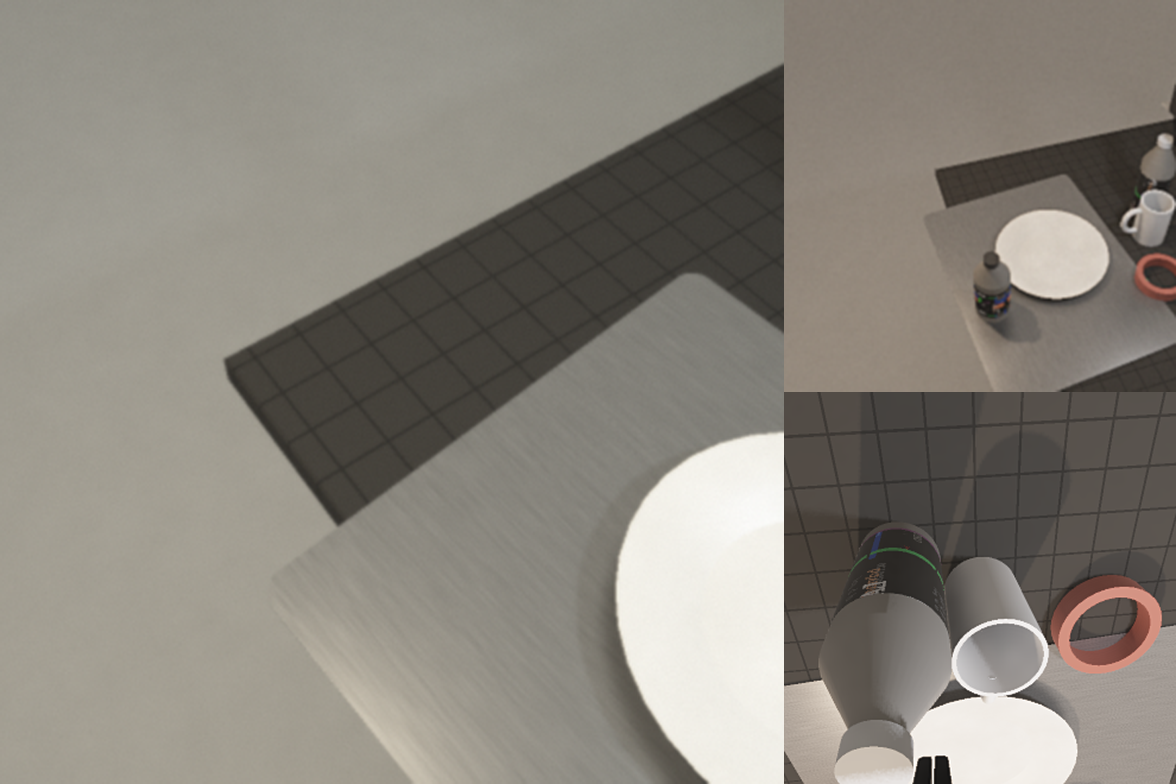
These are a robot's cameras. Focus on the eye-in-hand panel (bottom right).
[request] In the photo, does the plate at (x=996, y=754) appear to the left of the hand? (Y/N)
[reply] N
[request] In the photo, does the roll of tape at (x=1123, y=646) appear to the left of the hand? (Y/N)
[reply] N
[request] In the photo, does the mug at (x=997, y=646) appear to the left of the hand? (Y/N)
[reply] N
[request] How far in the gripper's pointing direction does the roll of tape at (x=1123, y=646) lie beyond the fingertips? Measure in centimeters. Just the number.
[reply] 20.2
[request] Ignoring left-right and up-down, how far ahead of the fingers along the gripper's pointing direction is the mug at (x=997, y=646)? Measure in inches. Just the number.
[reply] 6.3
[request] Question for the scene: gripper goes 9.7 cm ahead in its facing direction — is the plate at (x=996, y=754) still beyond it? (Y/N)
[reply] Y
